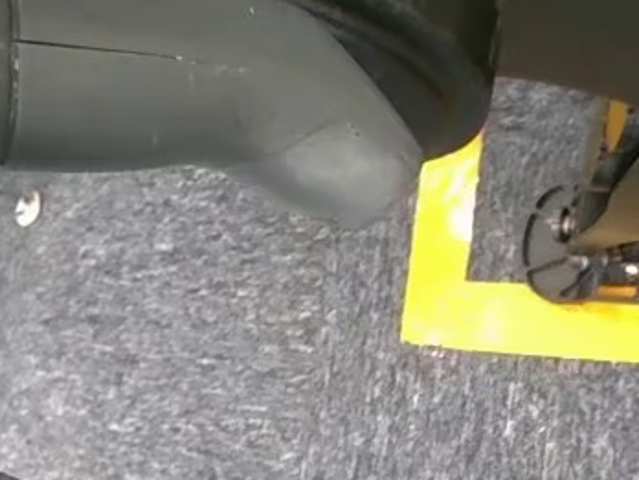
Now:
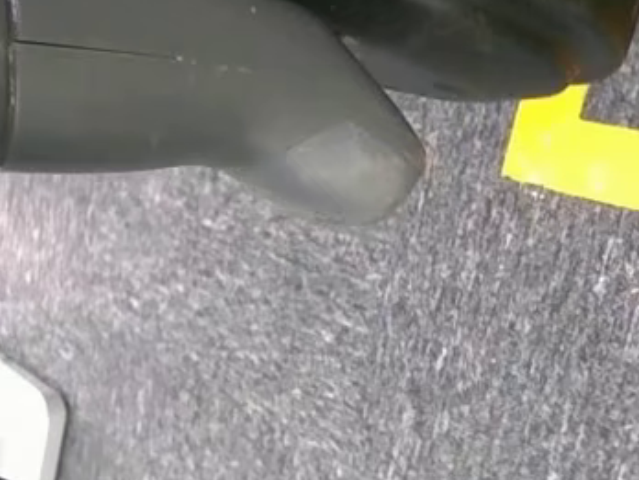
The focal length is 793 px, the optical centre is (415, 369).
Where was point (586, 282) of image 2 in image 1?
[495, 428]
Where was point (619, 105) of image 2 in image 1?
[499, 265]
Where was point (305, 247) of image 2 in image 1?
[216, 437]
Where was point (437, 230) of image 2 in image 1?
[346, 401]
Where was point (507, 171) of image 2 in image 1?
[406, 337]
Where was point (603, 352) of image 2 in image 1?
out of view
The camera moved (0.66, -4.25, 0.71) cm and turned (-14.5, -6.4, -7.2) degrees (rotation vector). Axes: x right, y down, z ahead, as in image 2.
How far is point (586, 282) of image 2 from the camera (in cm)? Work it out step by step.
Same point in image 1: (495, 428)
Lens distortion: small
With the camera's turn undone = (495, 428) rotated by (14.5, 6.4, 7.2) degrees = (592, 241)
Parallax in y = 241 - 282 = -41 px
Pixels from centre = 241 - 369 = -128 px
Depth = (focal length * move down - pixels from centre * move ahead) / parallax = (793 * (-4.25) - (-128) * 0.71) / (-41) = (-3370.25 - (-90.88)) / (-41) = -3279.37 / (-41) = 80.0 cm
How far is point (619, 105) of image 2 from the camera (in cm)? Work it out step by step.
Same point in image 1: (499, 265)
Lens distortion: small
With the camera's turn undone = (499, 265) rotated by (14.5, 6.4, 7.2) degrees = (626, 64)
Parallax in y = 64 - 105 = -41 px
Pixels from centre = 64 - 369 = -305 px
Depth = (focal length * move down - pixels from centre * move ahead) / parallax = (793 * (-4.25) - (-305) * 0.71) / (-41) = (-3370.25 - (-216.55)) / (-41) = -3153.7 / (-41) = 76.9 cm
